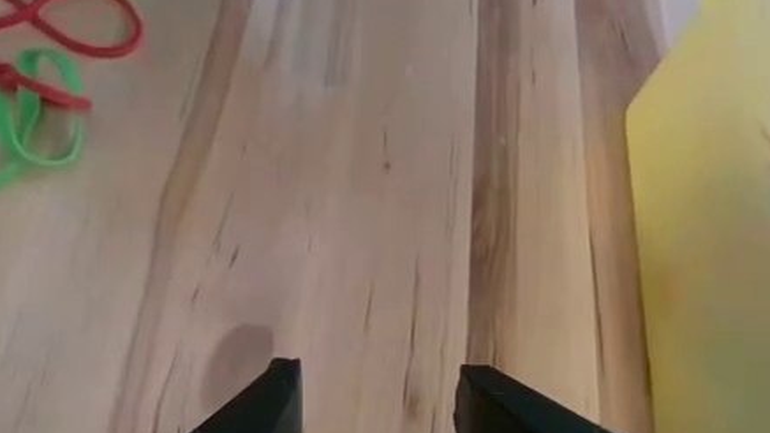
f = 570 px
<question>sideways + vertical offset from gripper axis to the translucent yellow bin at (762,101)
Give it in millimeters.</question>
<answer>It's 106mm to the right and 48mm up in the gripper's frame.</answer>
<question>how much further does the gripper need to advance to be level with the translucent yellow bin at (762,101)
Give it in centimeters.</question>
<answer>The translucent yellow bin at (762,101) is 6.5cm ahead.</answer>
